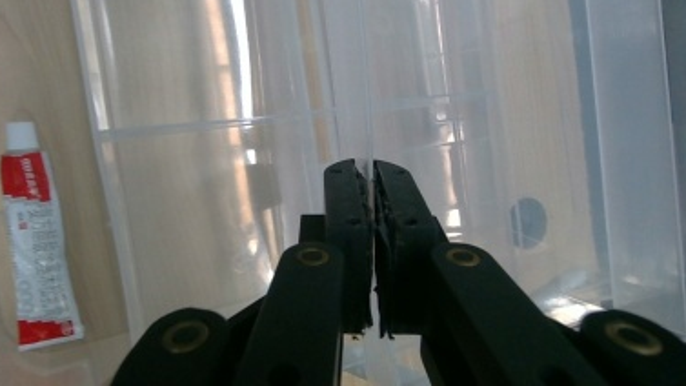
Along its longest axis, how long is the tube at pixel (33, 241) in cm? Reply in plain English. Measured along its longest side, the tube at pixel (33, 241) is about 13.4 centimetres.
